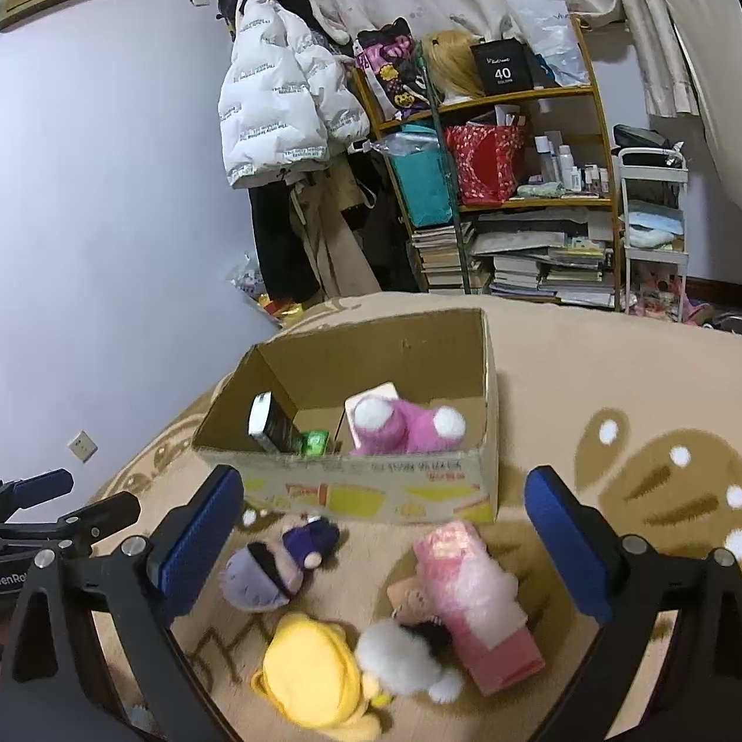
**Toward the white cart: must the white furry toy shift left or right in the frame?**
Right

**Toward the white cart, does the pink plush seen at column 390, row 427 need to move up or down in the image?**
Up

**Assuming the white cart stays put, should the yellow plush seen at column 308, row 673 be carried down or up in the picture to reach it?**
Up

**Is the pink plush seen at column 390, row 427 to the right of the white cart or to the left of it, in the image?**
Left

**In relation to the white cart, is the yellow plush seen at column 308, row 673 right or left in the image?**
Left

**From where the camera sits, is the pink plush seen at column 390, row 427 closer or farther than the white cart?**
Closer

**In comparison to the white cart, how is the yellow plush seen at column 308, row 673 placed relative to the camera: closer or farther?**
Closer

